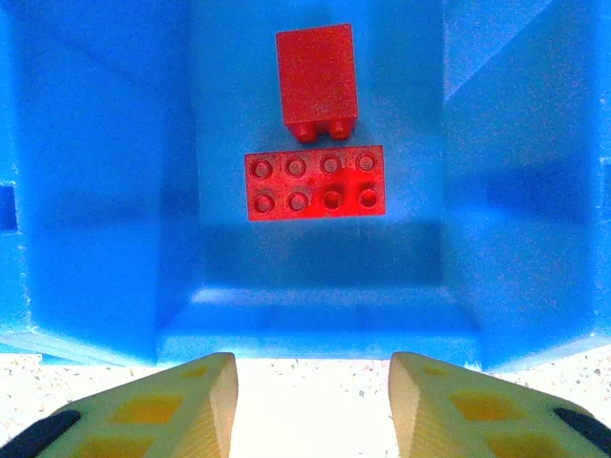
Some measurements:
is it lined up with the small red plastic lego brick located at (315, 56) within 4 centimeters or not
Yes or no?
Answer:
No
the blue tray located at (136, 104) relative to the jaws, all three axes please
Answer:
Left by 6.6 centimeters / up by 5.4 centimeters / forward by 7.9 centimeters
